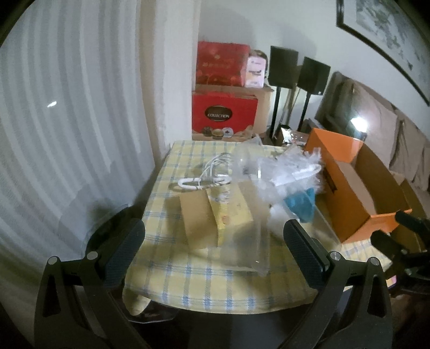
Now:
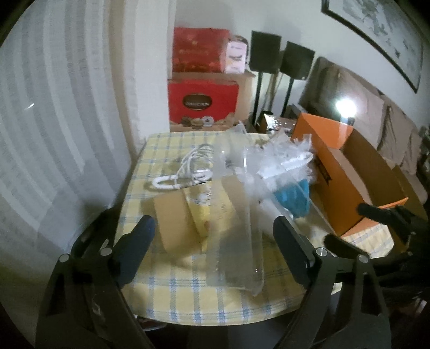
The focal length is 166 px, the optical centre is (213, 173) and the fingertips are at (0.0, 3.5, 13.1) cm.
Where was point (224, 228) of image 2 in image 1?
[239, 224]
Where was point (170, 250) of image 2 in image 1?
[189, 242]
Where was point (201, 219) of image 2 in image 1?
[220, 214]
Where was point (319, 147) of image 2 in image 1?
[327, 160]
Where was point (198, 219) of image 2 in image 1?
[217, 214]
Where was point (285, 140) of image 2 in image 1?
[297, 152]
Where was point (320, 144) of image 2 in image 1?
[328, 157]
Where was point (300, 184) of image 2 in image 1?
[307, 192]
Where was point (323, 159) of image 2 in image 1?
[331, 171]
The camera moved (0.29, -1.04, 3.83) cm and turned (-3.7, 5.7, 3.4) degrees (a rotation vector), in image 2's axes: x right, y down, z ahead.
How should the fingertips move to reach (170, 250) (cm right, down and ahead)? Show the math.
Match in image 1: (189, 242)
Lens distortion: too large to triangulate
Depth ≈ 16.0 cm
Right of the camera ≈ -4.6 cm
Down from the camera ≈ 8.3 cm
Offset = (right, down, depth) − fingertips = (-4.6, 8.3, 16.0) − (0.0, 3.5, 13.1) = (-4.6, 4.8, 2.9) cm
Would closing now pinch that exact spot? no
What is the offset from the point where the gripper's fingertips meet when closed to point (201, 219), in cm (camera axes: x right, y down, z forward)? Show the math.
Match in image 1: (220, 214)
Lens distortion: small
Without the rotation = (220, 214) rotated by (3.7, -5.7, -3.4) degrees = (206, 203)
Parallax in y = 203 − 219 = -16 px
Pixels from centre = 203 − 173 = 30 px
Depth = (focal length × move down − pixels from centre × move ahead) ÷ parallax = (166 × (-1.04) − 30 × 3.83) ÷ (-16) = (-172.64 − 114.9) ÷ (-16) = -287.54 ÷ (-16) = 18.0 cm
Right of the camera = (x − centre x) × depth ÷ focal length = (201 − 213) × 18.0 ÷ 166 = -1.3 cm
Down from the camera = (y − centre y) × depth ÷ focal length = (219 − 173) × 18.0 ÷ 166 = 5.0 cm
Offset = (right, down, depth) − fingertips = (-1.3, 5.0, 18.0) − (0.0, 3.5, 13.1) = (-1.3, 1.5, 4.9) cm
Would closing now pinch that exact spot? no
